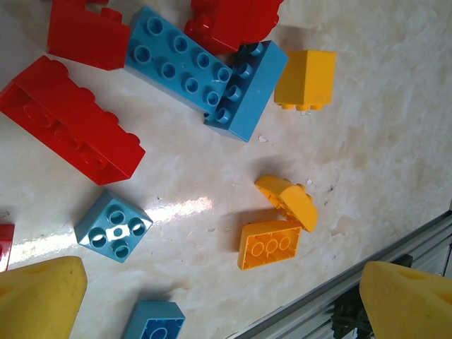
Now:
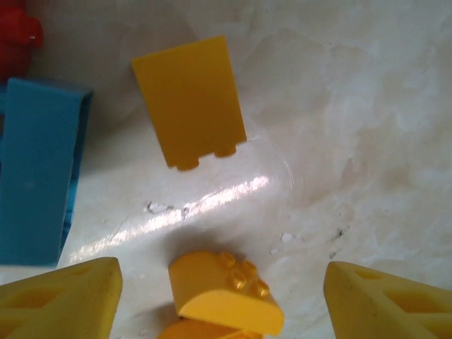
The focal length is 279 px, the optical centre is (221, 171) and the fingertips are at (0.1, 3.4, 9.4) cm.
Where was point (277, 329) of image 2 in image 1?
[313, 226]
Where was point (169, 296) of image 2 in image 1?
[248, 205]
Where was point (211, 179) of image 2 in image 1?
[288, 130]
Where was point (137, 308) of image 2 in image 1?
[230, 208]
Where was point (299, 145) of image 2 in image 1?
[326, 125]
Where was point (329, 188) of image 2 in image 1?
[332, 157]
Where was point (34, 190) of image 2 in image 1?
[258, 94]
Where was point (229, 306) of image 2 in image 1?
[299, 199]
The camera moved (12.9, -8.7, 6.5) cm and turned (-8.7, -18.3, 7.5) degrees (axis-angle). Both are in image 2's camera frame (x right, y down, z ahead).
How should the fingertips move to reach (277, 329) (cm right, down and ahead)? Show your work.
Same point in image 1: (313, 226)
Lens distortion: small
With the camera's turn undone = (313, 226) rotated by (8.7, 18.3, -7.5) degrees = (430, 168)
Parallax in y = 168 - 329 = -161 px
Pixels from centre = 168 - 171 = -3 px
Depth = (focal length × move down - pixels from centre × move ahead) / parallax = (279 × (-8.7) - (-3) × 6.5) / (-161) = (-2427.3 - (-19.5)) / (-161) = -2407.8 / (-161) = 15.0 cm
Right of the camera = (x - centre x) × depth / focal length = (277 - 221) × 15.0 / 279 = 3.0 cm
Down from the camera = (y - centre y) × depth / focal length = (329 - 171) × 15.0 / 279 = 8.5 cm
Offset = (right, down, depth) - fingertips = (3.0, 8.5, 15.0) - (0.1, 3.4, 9.4) = (2.9, 5.1, 5.6) cm
Between the fingers? no
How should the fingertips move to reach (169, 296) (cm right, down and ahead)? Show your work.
Same point in image 1: (248, 205)
Lens distortion: small
With the camera's turn undone = (248, 205) rotated by (8.7, 18.3, -7.5) degrees = (345, 153)
Parallax in x = 345 - 169 = 176 px
Pixels from centre = 345 - 221 = 124 px
Depth = (focal length × move right - pixels from centre × move ahead) / parallax = (279 × 12.9 - 124 × 6.5) / 176 = (3599.1 - 806) / 176 = 2793.1 / 176 = 15.9 cm
Right of the camera = (x - centre x) × depth / focal length = (169 - 221) × 15.9 / 279 = -3.0 cm
Down from the camera = (y - centre y) × depth / focal length = (296 - 171) × 15.9 / 279 = 7.1 cm
Offset = (right, down, depth) - fingertips = (-3.0, 7.1, 15.9) - (0.1, 3.4, 9.4) = (-3.1, 3.7, 6.5) cm
Between the fingers? no
